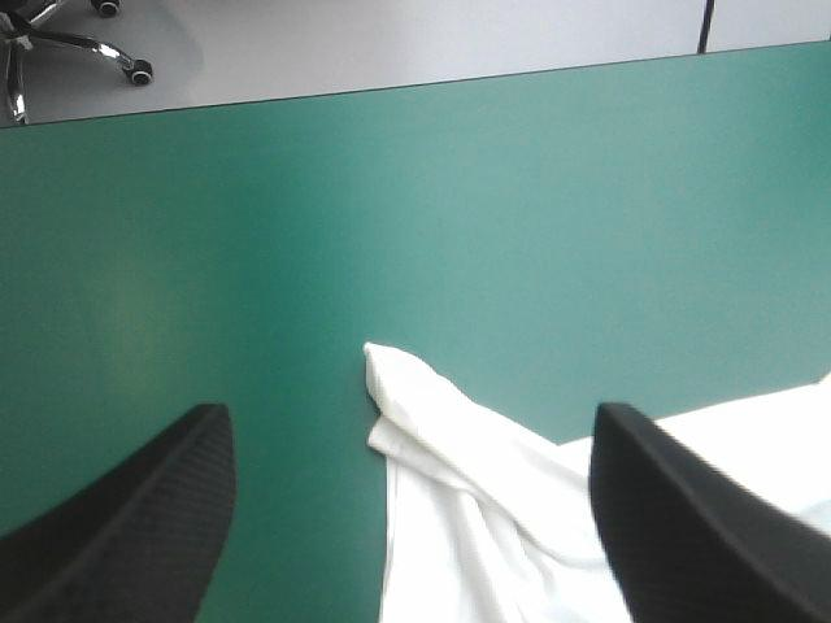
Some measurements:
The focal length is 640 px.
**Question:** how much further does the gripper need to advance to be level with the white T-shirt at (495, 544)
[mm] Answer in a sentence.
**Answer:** Projected onto the approach axis, the distance from the fingertips to the white T-shirt at (495, 544) comes to 185 mm.

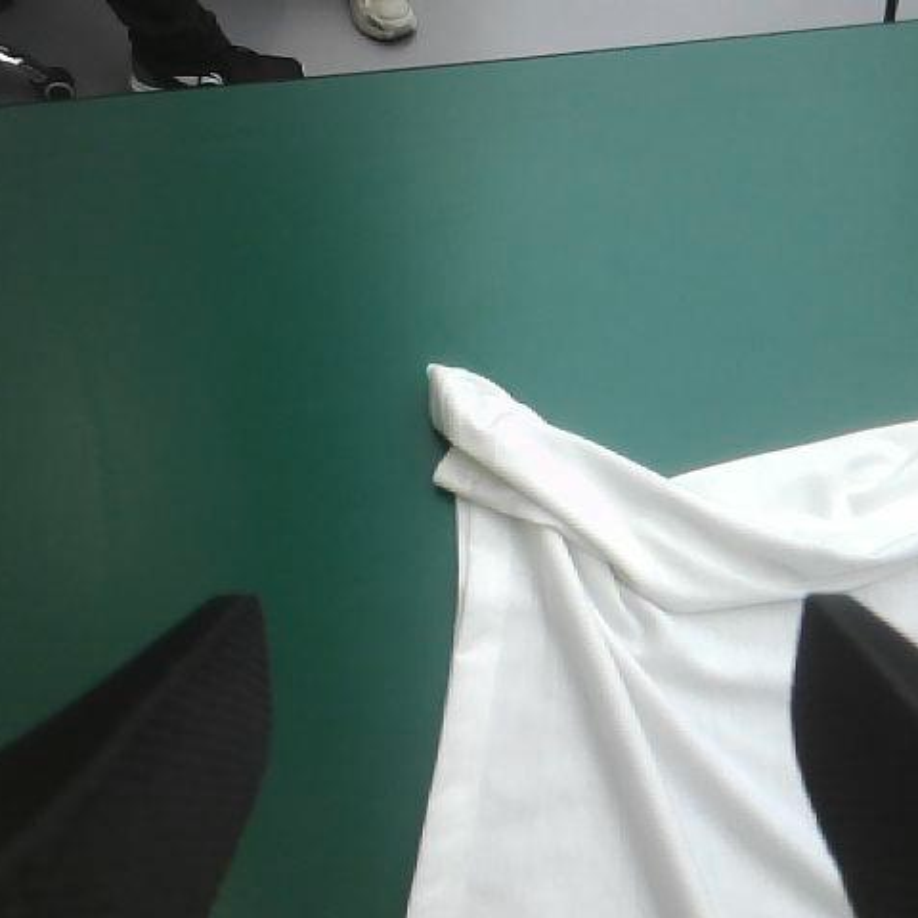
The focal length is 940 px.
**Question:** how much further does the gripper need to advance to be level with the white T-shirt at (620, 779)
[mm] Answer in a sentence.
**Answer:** Projected onto the approach axis, the distance from the fingertips to the white T-shirt at (620, 779) comes to 219 mm.

